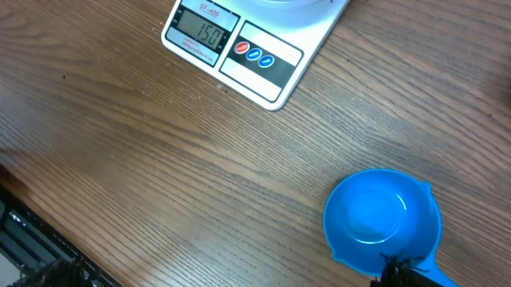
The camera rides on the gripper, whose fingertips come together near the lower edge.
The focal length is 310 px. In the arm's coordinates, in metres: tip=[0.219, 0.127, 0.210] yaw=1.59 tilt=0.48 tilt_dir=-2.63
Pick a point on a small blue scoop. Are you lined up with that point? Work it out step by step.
Small blue scoop: at (382, 220)
Where the gripper would land: (284, 196)
Offset right in the image ≈ 0.092 m
Offset up in the image ≈ -0.020 m
Image right, in the arm's axes = (cos(yaw), sin(yaw)) = (cos(1.59), sin(1.59)) = (-0.019, 1.000)
Image up, in the arm's axes = (-sin(yaw), cos(yaw)) = (-1.000, -0.019)
Move = offset right · image right + offset up · image up = 0.092 · (-0.019, 1.000) + (-0.020) · (-1.000, -0.019) = (0.018, 0.092) m
Goal = tip + move = (0.219, 0.127) + (0.018, 0.092) = (0.237, 0.219) m
Length of the move = √(0.018² + 0.092²) = 0.094 m
Lined up (within 0.02 m)? 0.094 ≥ 0.02, so no
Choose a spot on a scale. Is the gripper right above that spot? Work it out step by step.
Scale: at (250, 38)
Where the gripper would land: (284, 196)
Offset right in the image ≈ -0.033 m
Offset up in the image ≈ 0.157 m
Image right, in the arm's axes = (cos(yaw), sin(yaw)) = (cos(1.59), sin(1.59)) = (-0.019, 1.000)
Image up, in the arm's axes = (-sin(yaw), cos(yaw)) = (-1.000, -0.019)
Move = offset right · image right + offset up · image up = -0.033 · (-0.019, 1.000) + 0.157 · (-1.000, -0.019) = (-0.156, -0.036) m
Goal = tip + move = (0.219, 0.127) + (-0.156, -0.036) = (0.063, 0.091) m
Length of the move = √((-0.156)² + (-0.036)²) = 0.160 m
Lined up (within 0.02 m)? 0.160 ≥ 0.02, so no
